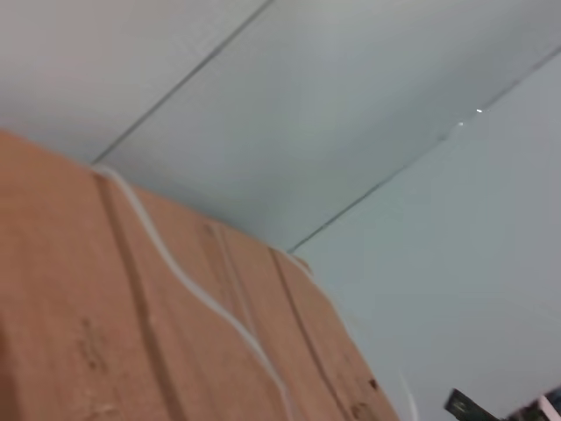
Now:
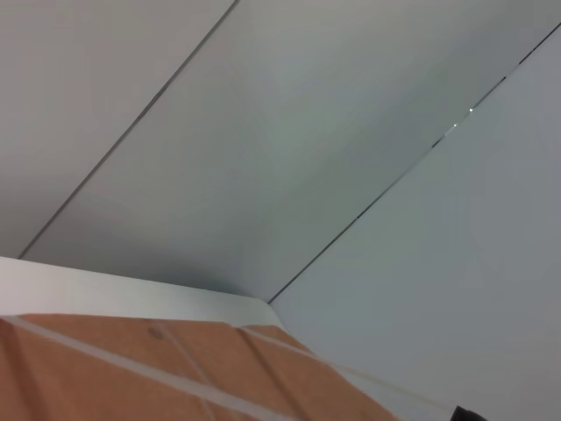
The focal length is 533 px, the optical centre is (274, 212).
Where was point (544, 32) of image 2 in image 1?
[556, 48]
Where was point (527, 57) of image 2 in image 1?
[537, 68]
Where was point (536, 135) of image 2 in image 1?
[536, 139]
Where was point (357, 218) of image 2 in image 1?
[364, 196]
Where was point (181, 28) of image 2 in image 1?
out of view
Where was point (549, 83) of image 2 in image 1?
[553, 94]
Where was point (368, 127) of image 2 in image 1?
[387, 113]
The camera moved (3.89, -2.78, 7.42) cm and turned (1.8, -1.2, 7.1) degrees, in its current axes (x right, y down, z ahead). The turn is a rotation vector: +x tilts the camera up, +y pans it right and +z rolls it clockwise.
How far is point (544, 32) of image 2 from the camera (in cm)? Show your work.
In image 1: (556, 48)
Lens distortion: small
Corrected for the turn = (556, 48) rotated by (-1.8, 1.2, -7.1) degrees = (546, 30)
Shift in x = 546 - 544 = 2 px, too small to triangulate
Depth ≈ 70.2 cm
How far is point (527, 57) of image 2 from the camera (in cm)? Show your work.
In image 1: (537, 68)
Lens distortion: small
Corrected for the turn = (537, 68) rotated by (-1.8, 1.2, -7.1) degrees = (530, 52)
Shift in y = 52 - 57 = -5 px, too small to triangulate
Depth ≈ 71.2 cm
